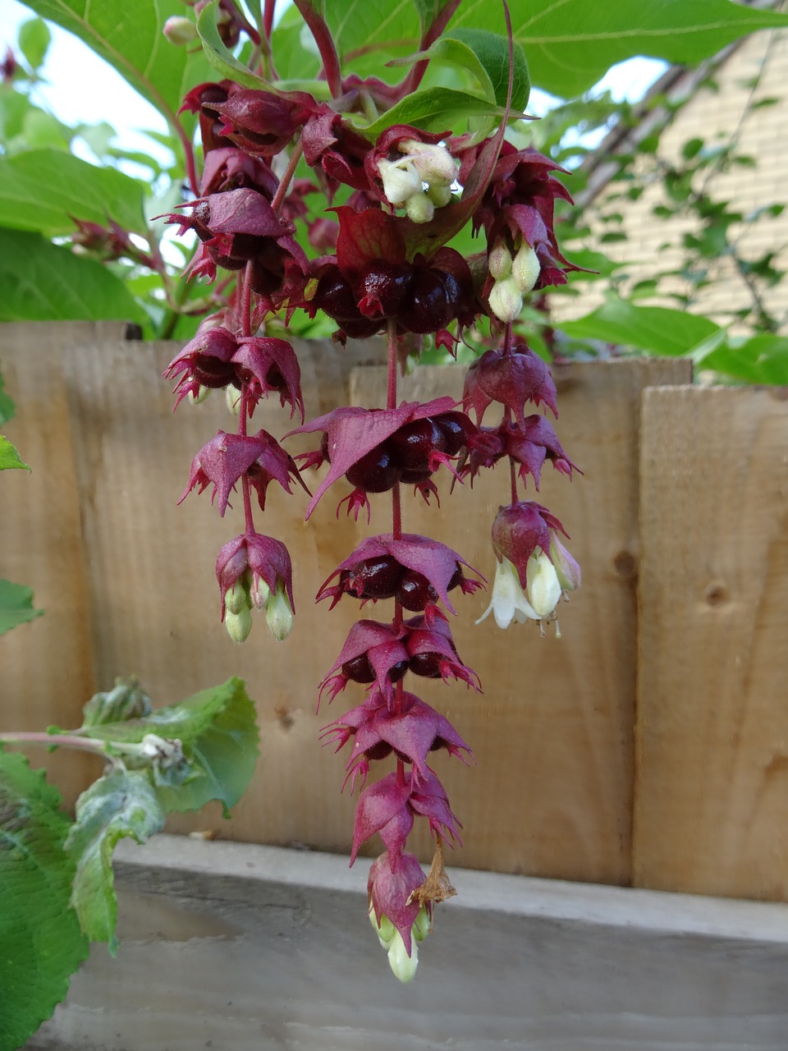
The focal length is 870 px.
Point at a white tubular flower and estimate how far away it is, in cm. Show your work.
Location: (509, 598)
Opposite edges: (502, 559), (510, 622)
Size in pixels = √((510 - 502)² + (622 - 559)²) = 64 px
Physical size ≈ 1.3 cm
Depth = focal length · physical size / size in pixels = 870 · 1.3 / 64 = 17.7 cm
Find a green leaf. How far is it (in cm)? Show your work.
Location: (98, 841)
Opposite edges: (89, 938), (126, 772)
Size in pixels = √((126 - 89)² + (938 - 772)²) = 170 px
Physical size ≈ 4.4 cm
Depth = focal length · physical size / size in pixels = 870 · 4.4 / 170 = 22.5 cm
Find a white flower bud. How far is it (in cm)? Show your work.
Location: (542, 585)
Opposite edges: (539, 551), (545, 616)
Size in pixels = √((545 - 539)² + (616 - 551)²) = 65 px
Physical size ≈ 1.2 cm
Depth = focal length · physical size / size in pixels = 870 · 1.2 / 65 = 16.1 cm
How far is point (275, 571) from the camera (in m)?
0.152
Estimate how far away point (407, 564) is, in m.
0.146
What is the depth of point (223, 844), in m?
0.295
